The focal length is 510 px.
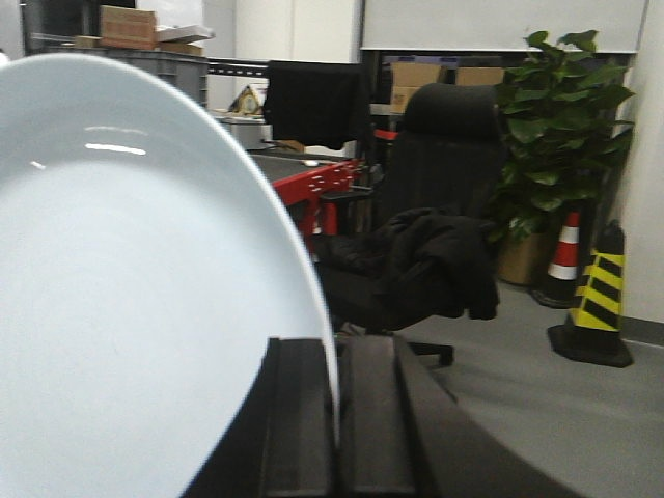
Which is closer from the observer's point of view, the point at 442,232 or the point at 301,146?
the point at 442,232

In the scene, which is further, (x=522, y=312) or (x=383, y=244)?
(x=522, y=312)

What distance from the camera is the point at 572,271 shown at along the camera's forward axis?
261.8cm

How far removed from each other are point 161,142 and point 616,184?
2837 millimetres

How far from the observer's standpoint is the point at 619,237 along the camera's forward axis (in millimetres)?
2143

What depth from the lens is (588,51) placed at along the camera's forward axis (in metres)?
2.56

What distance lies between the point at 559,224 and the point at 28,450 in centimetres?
281.9

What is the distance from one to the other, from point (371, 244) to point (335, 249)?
13.9 centimetres

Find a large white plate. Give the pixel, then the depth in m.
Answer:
[134, 301], 0.160 m

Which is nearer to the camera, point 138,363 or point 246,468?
point 246,468

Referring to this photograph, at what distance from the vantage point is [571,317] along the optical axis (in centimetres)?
231.9

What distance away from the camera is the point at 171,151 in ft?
0.52

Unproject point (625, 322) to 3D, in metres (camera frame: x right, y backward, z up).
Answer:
(1.375, -2.425, -0.423)

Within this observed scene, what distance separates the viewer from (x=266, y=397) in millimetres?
91

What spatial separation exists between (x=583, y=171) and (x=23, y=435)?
2.80 metres

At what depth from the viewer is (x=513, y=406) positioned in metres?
1.90

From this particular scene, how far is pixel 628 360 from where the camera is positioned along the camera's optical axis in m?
2.22

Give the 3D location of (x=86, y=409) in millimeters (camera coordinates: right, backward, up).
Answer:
(-76, -160, -55)
